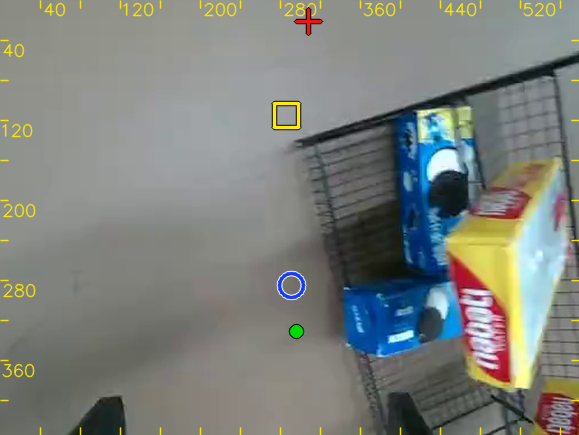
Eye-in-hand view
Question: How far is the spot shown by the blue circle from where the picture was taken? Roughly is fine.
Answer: approximately 50 centimetres

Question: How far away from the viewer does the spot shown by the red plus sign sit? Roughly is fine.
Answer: approximately 49 centimetres

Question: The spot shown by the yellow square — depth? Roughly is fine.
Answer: approximately 49 centimetres

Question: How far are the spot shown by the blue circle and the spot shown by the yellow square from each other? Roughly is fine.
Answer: approximately 19 centimetres

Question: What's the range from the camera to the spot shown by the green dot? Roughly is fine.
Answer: approximately 51 centimetres

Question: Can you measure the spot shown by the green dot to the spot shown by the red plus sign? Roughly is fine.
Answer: approximately 34 centimetres

